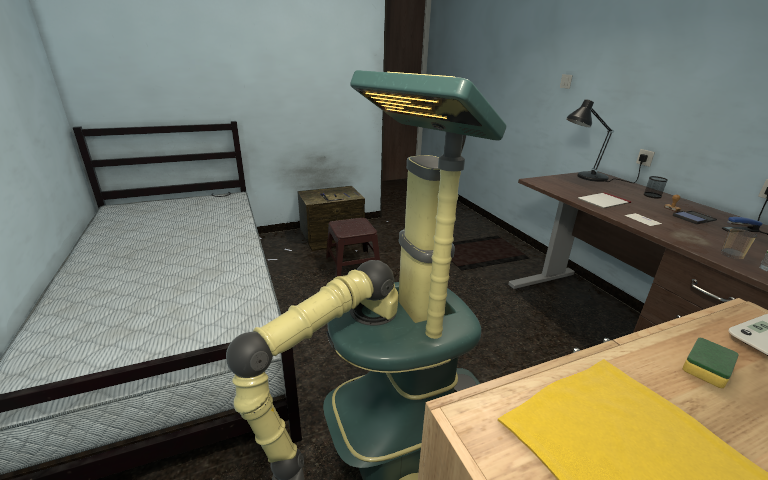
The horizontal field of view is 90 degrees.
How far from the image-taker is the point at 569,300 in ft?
8.055

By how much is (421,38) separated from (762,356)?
406.4cm

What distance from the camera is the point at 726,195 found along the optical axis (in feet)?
6.105

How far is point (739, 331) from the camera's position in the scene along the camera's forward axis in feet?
2.699

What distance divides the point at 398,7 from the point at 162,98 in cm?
248.7

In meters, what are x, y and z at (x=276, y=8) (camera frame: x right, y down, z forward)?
(-0.726, -1.563, 2.602)

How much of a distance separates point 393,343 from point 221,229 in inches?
65.91

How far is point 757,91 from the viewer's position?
169.8cm

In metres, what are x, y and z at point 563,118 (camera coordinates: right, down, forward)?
(1.245, -0.842, 2.672)

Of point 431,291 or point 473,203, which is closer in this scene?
point 431,291

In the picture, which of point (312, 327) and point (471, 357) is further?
point (471, 357)

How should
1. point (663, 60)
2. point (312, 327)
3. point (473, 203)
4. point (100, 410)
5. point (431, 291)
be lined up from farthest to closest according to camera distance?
point (473, 203) → point (663, 60) → point (100, 410) → point (431, 291) → point (312, 327)

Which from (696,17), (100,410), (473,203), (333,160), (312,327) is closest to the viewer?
(312,327)

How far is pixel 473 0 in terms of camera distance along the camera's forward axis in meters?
3.365

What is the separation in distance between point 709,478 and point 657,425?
0.288 feet

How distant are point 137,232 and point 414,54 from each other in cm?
321.0

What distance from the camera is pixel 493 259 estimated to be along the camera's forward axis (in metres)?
2.905

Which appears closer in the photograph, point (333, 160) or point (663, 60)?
point (663, 60)

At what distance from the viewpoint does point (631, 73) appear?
2.195 metres

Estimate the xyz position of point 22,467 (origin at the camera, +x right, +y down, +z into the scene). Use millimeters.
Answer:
(-1103, 694, 1176)

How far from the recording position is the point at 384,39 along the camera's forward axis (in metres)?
2.949

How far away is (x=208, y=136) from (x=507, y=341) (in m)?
2.421

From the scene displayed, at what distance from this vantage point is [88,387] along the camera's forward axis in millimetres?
1106
